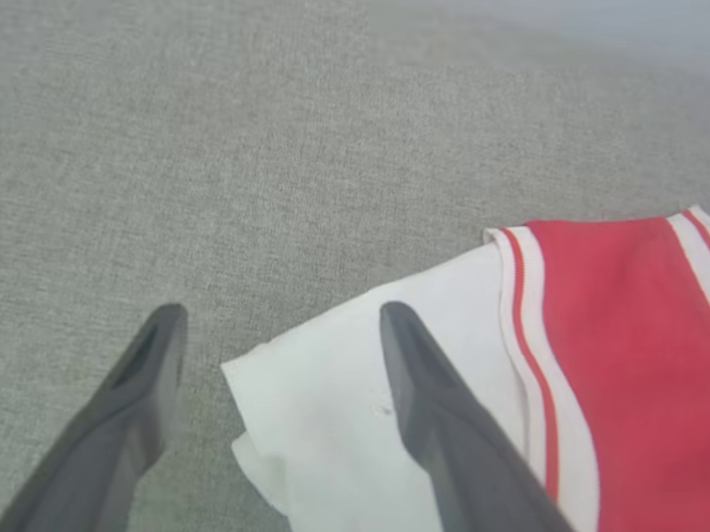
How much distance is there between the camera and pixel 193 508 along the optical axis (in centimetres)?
14.5

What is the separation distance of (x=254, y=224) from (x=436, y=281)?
7.3 centimetres

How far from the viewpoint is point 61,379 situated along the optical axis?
0.151 meters

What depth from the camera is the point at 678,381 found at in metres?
0.191

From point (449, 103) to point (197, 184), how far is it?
128 mm

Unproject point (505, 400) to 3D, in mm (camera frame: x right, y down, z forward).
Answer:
(51, 47, 176)

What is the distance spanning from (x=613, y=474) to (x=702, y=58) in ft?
1.367

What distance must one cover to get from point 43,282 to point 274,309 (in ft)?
0.269

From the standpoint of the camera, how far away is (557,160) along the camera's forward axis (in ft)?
0.796

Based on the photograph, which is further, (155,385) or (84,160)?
(84,160)

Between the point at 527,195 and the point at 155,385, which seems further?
the point at 527,195

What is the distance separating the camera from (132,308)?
0.166 metres

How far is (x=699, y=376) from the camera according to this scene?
19.4 cm

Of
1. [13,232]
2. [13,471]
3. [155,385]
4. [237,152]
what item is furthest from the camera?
[237,152]

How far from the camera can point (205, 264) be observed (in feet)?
0.586

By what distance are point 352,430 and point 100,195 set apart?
12.8 cm

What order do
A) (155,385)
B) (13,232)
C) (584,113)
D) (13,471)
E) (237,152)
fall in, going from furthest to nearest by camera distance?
1. (584,113)
2. (237,152)
3. (13,232)
4. (13,471)
5. (155,385)

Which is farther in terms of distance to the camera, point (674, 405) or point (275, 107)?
point (275, 107)

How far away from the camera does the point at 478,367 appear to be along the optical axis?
0.181 metres

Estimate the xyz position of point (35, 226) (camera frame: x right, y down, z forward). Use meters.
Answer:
(-0.118, -0.015, 0.171)

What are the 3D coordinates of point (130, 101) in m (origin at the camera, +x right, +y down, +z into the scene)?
(-0.097, -0.071, 0.205)

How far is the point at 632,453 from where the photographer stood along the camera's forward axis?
0.174 m
